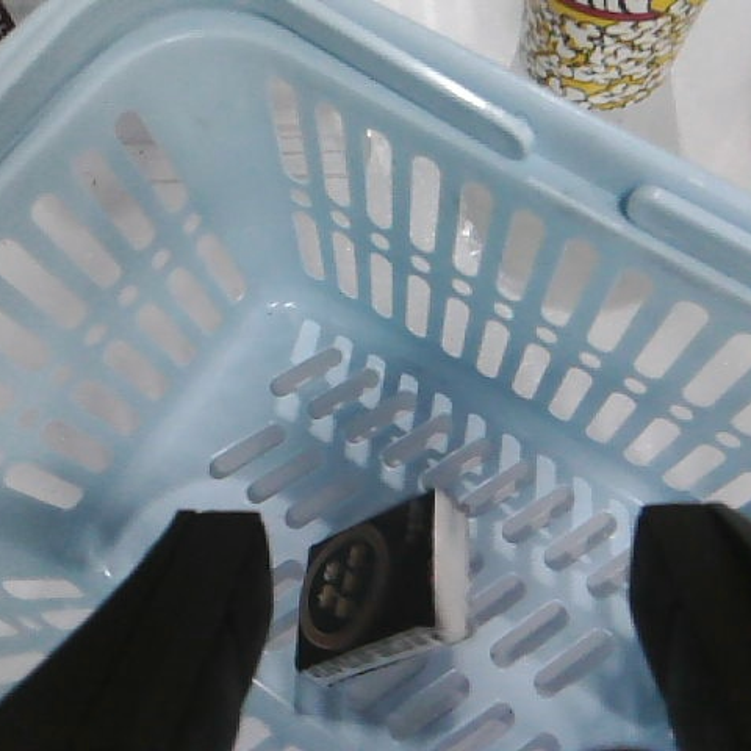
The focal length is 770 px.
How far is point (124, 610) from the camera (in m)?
0.088
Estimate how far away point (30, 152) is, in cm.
22.1
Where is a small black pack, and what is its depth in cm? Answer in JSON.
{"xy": [373, 587], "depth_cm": 27.4}
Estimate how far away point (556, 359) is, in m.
0.304
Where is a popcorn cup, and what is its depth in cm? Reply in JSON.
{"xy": [612, 38], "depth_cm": 38.0}
